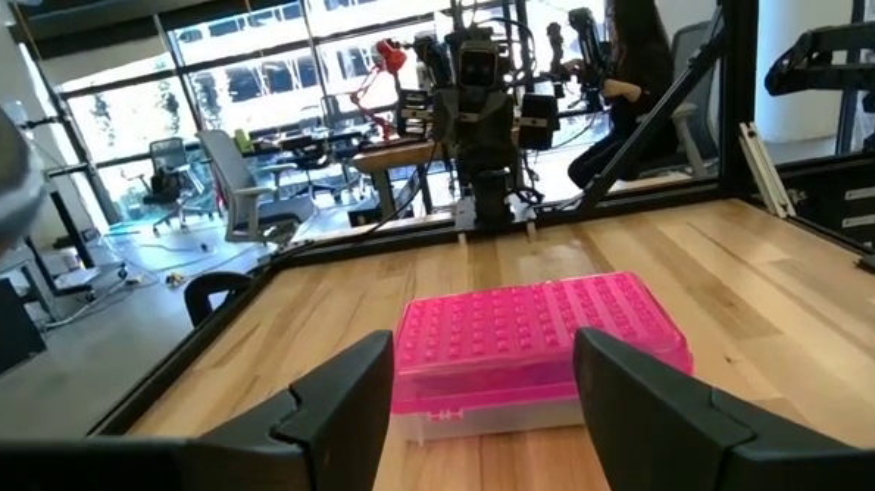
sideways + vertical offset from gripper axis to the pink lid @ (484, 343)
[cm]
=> The gripper should go 1.9 centimetres right and 10.8 centimetres down.
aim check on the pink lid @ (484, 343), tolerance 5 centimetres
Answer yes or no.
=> no
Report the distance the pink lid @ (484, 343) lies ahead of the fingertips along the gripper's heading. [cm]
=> Around 20.3 centimetres forward.
